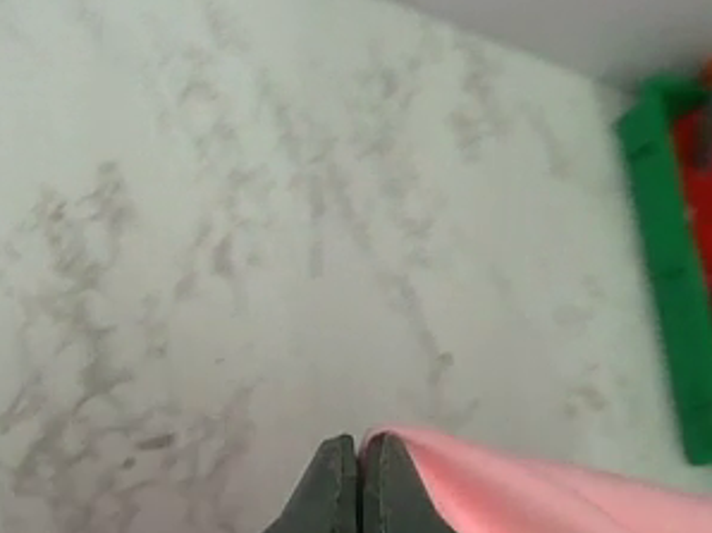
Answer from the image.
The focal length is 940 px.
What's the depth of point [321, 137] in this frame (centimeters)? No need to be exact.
Roughly 72 cm.

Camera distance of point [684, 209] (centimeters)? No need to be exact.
82 cm from the camera.

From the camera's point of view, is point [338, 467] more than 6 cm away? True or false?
true

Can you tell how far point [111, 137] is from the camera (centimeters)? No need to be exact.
It's about 62 cm away.

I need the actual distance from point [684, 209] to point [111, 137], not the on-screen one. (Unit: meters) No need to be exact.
About 0.49 m.

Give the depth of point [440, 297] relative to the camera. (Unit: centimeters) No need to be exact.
Close to 73 cm.

